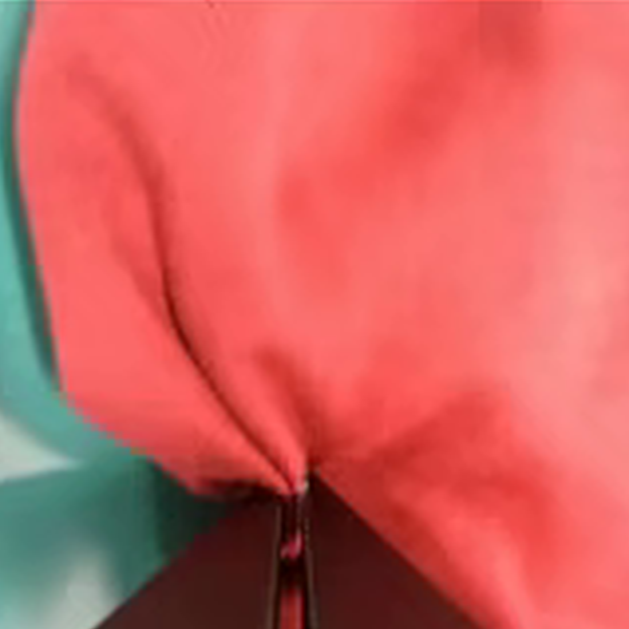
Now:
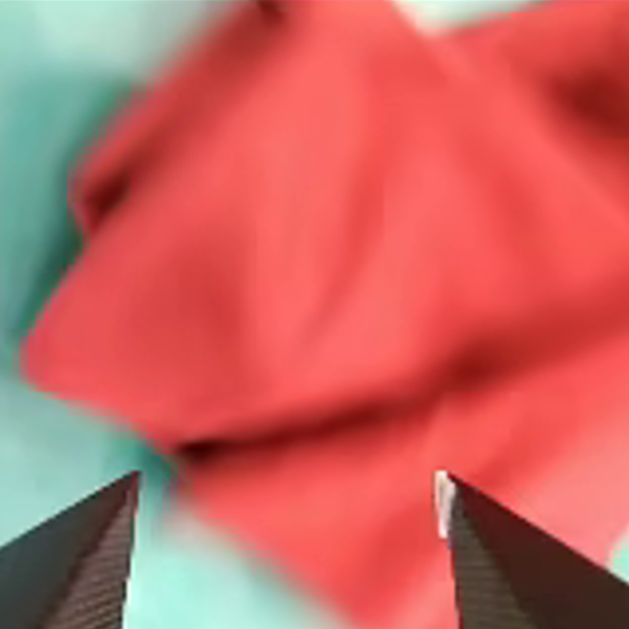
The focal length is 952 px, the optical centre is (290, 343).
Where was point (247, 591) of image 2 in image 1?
out of view
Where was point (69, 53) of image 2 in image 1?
out of view
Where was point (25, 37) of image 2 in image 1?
out of view
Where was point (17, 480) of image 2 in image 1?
out of view
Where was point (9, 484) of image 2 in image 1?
out of view
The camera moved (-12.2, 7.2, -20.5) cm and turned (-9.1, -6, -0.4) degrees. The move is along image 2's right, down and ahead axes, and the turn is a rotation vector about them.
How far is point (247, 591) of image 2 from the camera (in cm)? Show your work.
Match in image 1: out of view, so can't triangulate
Depth by eye ≈ 33.4 cm
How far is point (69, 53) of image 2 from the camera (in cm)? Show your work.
Match in image 1: out of view, so can't triangulate
Depth by eye ≈ 28.5 cm
